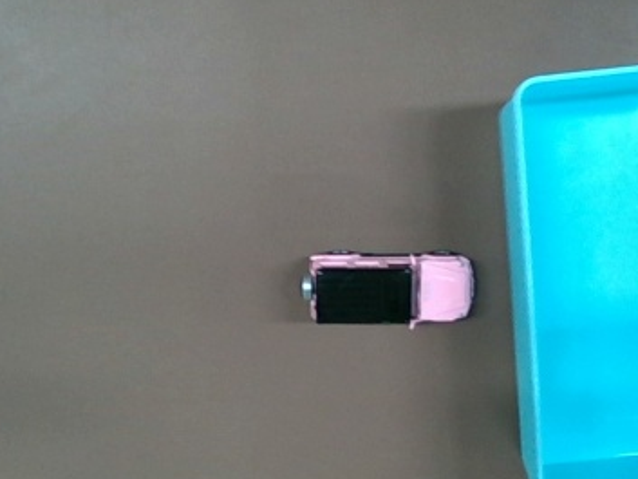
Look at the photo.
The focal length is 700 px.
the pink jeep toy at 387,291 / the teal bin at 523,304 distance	99 mm
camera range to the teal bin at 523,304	498 mm
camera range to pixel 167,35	548 mm
